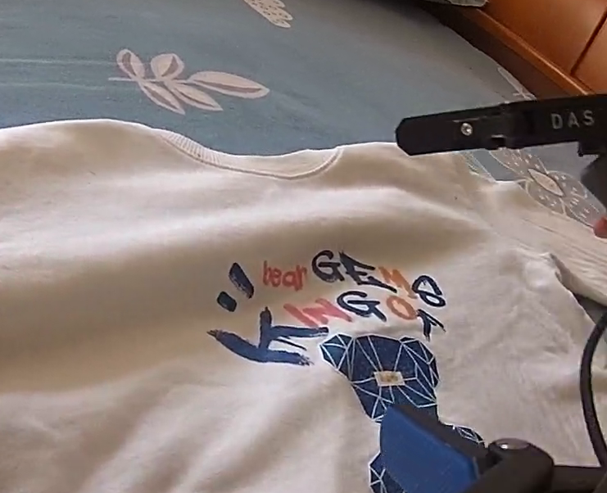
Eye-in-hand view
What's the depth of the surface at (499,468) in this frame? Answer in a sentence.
The surface at (499,468) lies at roughly 9.1 centimetres from the camera.
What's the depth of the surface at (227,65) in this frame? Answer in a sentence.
The surface at (227,65) lies at roughly 45.4 centimetres from the camera.
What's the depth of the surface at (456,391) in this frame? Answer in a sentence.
The surface at (456,391) lies at roughly 28.1 centimetres from the camera.
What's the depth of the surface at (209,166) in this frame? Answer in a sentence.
The surface at (209,166) lies at roughly 30.3 centimetres from the camera.
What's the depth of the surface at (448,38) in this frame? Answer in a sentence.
The surface at (448,38) lies at roughly 97.1 centimetres from the camera.
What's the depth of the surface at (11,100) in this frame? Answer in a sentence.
The surface at (11,100) lies at roughly 30.3 centimetres from the camera.
